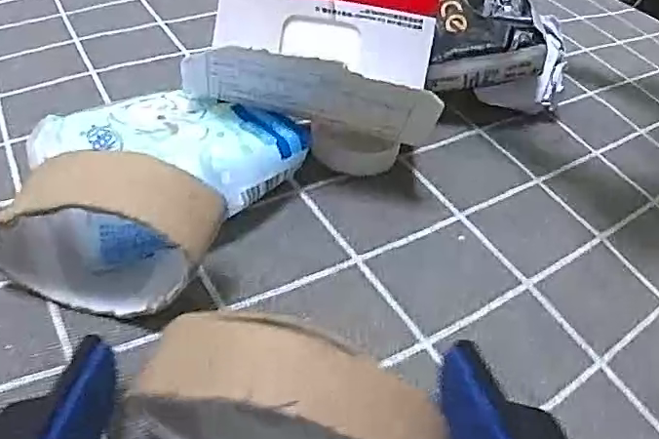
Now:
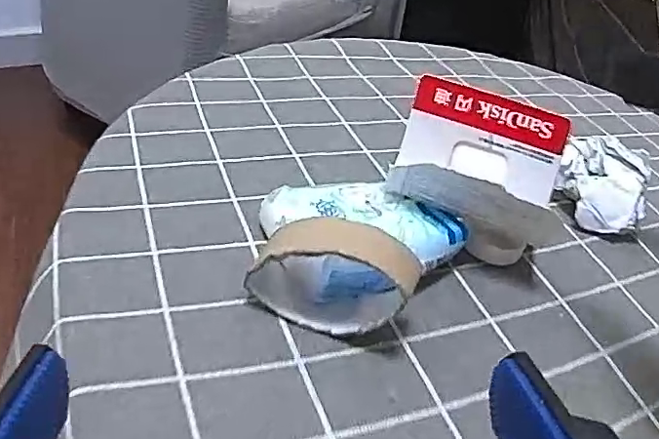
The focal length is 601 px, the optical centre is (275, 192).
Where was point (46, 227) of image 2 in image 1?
out of view
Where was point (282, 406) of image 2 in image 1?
out of view
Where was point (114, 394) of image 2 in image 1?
out of view
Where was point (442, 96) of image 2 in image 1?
out of view
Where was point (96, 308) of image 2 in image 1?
out of view
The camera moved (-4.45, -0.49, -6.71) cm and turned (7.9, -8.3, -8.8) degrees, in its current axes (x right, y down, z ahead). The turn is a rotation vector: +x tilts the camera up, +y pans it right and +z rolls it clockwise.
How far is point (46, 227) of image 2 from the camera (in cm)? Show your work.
In image 1: out of view, so can't triangulate
Depth ≈ 103.9 cm
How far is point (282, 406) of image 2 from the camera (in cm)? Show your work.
In image 1: out of view, so can't triangulate
Depth ≈ 18.4 cm
